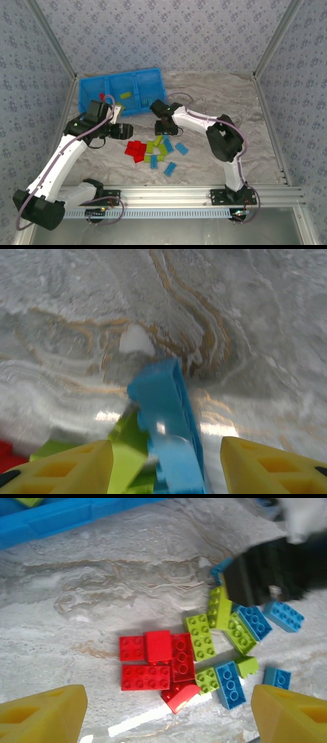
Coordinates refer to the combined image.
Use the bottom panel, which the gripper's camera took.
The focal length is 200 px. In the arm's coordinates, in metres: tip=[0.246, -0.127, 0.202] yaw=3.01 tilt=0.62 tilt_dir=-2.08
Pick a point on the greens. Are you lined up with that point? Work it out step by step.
Greens: pixel (202, 636)
Going straight down, the gripper lands at: (135, 664)
Offset right in the image ≈ 0.093 m
Offset up in the image ≈ 0.037 m
Image right, in the arm's axes = (cos(yaw), sin(yaw)) = (cos(3.01), sin(3.01)) = (-0.991, 0.131)
Image up, in the arm's axes = (-sin(yaw), cos(yaw)) = (-0.131, -0.991)
Move = offset right * image right + offset up * image up = 0.093 * (-0.991, 0.131) + 0.037 * (-0.131, -0.991) = (-0.097, -0.024) m
Goal = tip + move = (0.246, -0.127) + (-0.097, -0.024) = (0.149, -0.151) m
Distance to move = sqrt((-0.097)^2 + (-0.024)^2) = 0.100 m
Lined up (within 0.02 m)? 0.100 >= 0.02, so no
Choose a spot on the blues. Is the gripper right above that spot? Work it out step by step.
Blues: pixel (232, 684)
Going straight down, the gripper lands at: (135, 664)
Offset right in the image ≈ 0.142 m
Offset up in the image ≈ -0.034 m
Image right, in the arm's axes = (cos(yaw), sin(yaw)) = (cos(3.01), sin(3.01)) = (-0.991, 0.131)
Image up, in the arm's axes = (-sin(yaw), cos(yaw)) = (-0.131, -0.991)
Move = offset right * image right + offset up * image up = 0.142 * (-0.991, 0.131) + (-0.034) * (-0.131, -0.991) = (-0.136, 0.052) m
Goal = tip + move = (0.246, -0.127) + (-0.136, 0.052) = (0.110, -0.075) m
Distance to move = sqrt((-0.136)^2 + 0.052^2) = 0.146 m
Lined up (within 0.02 m)? 0.146 >= 0.02, so no
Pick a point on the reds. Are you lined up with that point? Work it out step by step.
Reds: pixel (154, 663)
Going straight down, the gripper lands at: (135, 664)
Offset right in the image ≈ 0.024 m
Offset up in the image ≈ 0.000 m
Image right, in the arm's axes = (cos(yaw), sin(yaw)) = (cos(3.01), sin(3.01)) = (-0.991, 0.131)
Image up, in the arm's axes = (-sin(yaw), cos(yaw)) = (-0.131, -0.991)
Move = offset right * image right + offset up * image up = 0.024 * (-0.991, 0.131) + 0.000 * (-0.131, -0.991) = (-0.024, 0.003) m
Goal = tip + move = (0.246, -0.127) + (-0.024, 0.003) = (0.222, -0.124) m
Distance to move = sqrt((-0.024)^2 + 0.003^2) = 0.024 m
Lined up (within 0.02 m)? 0.024 >= 0.02, so no
